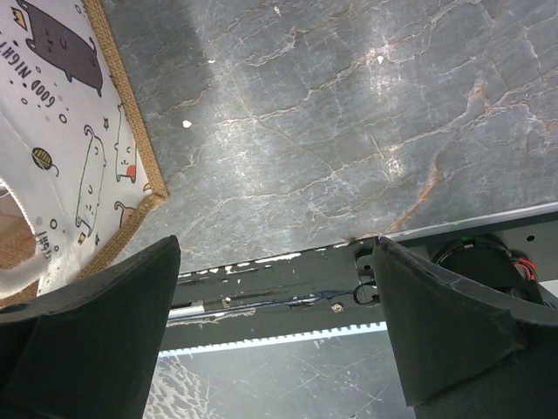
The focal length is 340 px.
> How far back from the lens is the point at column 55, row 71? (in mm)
That's 196 mm.
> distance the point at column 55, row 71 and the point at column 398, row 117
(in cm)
About 23.2 cm, straight-line.
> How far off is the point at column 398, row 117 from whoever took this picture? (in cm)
Around 26.1 cm.
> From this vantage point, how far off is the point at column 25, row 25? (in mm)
Its depth is about 181 mm.
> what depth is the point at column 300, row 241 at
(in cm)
Approximately 33.3 cm.
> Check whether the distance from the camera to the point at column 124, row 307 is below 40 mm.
No.
